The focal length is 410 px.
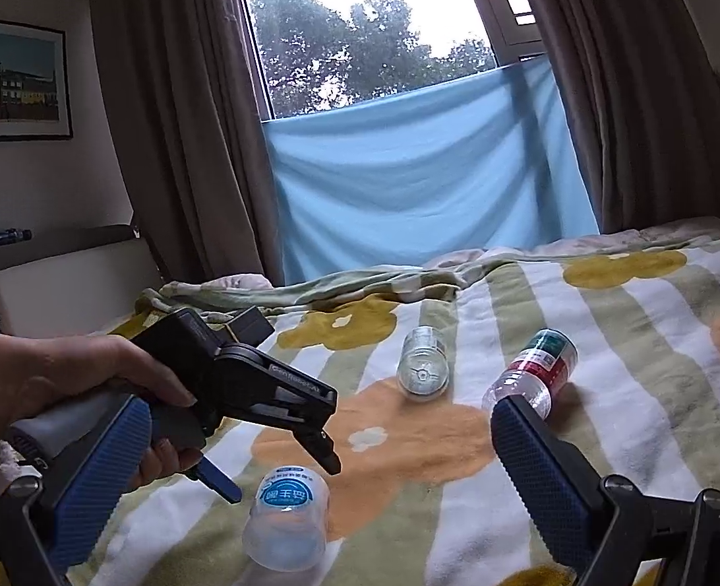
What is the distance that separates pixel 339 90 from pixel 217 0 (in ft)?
1.805

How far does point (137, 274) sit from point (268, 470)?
1138 millimetres

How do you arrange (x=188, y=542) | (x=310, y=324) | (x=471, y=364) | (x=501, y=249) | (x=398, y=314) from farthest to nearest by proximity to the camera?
(x=501, y=249)
(x=310, y=324)
(x=398, y=314)
(x=471, y=364)
(x=188, y=542)

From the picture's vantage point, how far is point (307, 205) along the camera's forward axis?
1354mm

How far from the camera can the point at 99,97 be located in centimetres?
124.9

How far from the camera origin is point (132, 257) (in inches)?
49.42

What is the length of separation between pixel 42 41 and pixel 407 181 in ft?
4.793

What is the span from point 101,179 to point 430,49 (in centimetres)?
127.8

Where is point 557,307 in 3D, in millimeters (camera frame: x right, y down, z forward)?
(296, 22, 558)

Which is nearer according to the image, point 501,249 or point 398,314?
point 398,314

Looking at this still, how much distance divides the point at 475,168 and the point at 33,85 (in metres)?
1.549

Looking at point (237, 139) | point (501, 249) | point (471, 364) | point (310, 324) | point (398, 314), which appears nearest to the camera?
point (471, 364)

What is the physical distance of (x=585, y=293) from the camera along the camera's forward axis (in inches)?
21.93

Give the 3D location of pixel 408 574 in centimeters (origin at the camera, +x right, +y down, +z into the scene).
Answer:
(3.6, 18.1, 21.6)

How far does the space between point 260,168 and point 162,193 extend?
0.391 m

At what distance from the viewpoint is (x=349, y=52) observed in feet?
4.018

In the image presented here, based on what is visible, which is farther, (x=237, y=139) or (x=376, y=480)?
(x=237, y=139)

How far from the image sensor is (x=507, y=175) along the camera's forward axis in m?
1.209

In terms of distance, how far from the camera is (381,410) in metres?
0.463

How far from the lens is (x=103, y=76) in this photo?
3.975ft

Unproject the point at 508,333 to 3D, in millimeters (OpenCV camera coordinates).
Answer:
(214, 58, 554)

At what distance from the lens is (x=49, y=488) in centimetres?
5.9
